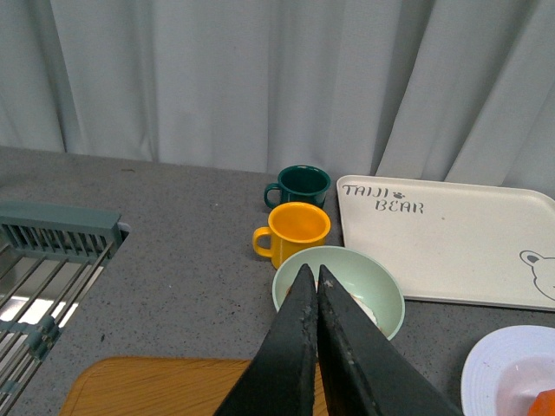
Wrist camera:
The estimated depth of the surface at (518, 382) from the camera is 0.329 metres.
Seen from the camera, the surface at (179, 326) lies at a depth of 0.376 metres.
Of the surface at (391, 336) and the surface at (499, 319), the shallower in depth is the surface at (391, 336).
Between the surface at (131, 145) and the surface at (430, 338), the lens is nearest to the surface at (430, 338).
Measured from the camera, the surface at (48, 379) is 0.326 metres away.
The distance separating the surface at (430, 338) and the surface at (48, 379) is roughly 0.394 metres.
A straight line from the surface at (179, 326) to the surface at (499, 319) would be 0.376 metres long.
